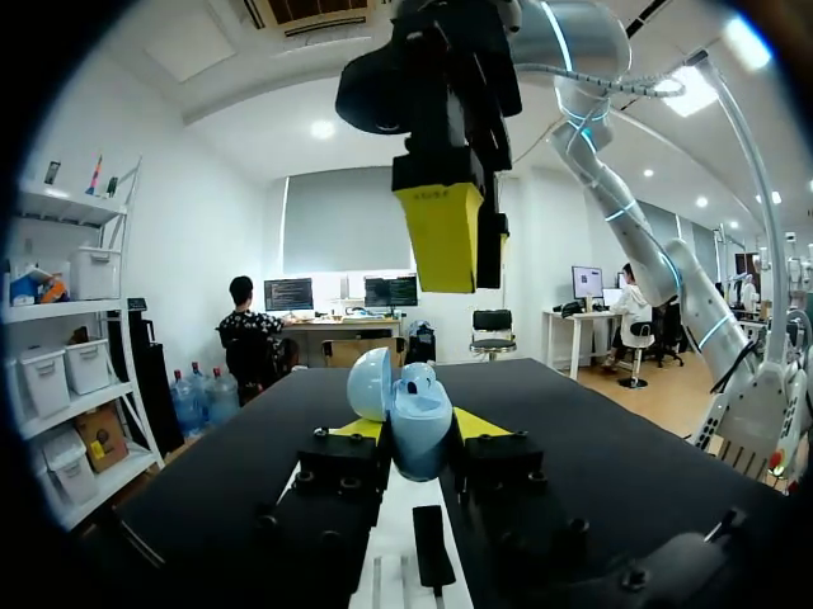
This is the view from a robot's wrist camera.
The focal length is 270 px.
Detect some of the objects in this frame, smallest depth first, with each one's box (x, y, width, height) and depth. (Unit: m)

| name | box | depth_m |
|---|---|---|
| white office chair | [617, 322, 37, 68] | 1.794 |
| black office chair | [470, 310, 47, 52] | 2.132 |
| computer monitor | [602, 288, 22, 19] | 2.462 |
| computer monitor | [573, 266, 30, 32] | 2.483 |
| computer monitor | [264, 278, 50, 33] | 2.589 |
| white desk | [542, 311, 79, 68] | 2.654 |
| computer monitor | [365, 274, 53, 34] | 2.694 |
| white desk | [282, 318, 119, 49] | 2.734 |

